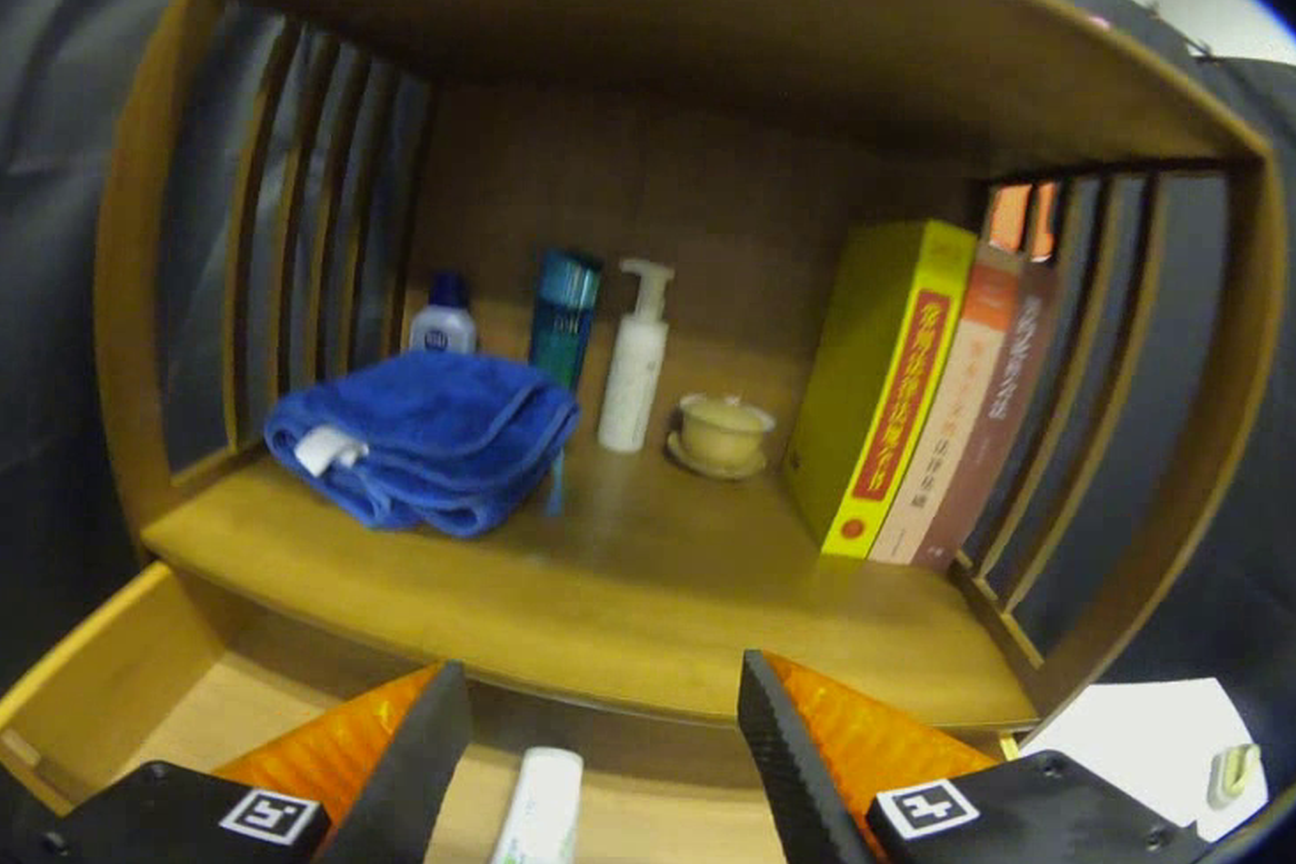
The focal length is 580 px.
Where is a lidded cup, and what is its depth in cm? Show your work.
Pixel: (725, 432)
Edges: (671, 425), (764, 448)
Apparent size = sqrt((764 - 671)^2 + (448 - 425)^2) = 96 px
True size ≈ 8.8 cm
Distance = focal length * true size / apparent size = 580 * 8.8 / 96 = 53.2 cm
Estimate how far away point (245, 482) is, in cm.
36.3
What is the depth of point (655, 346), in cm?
52.8
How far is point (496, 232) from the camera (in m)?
0.548
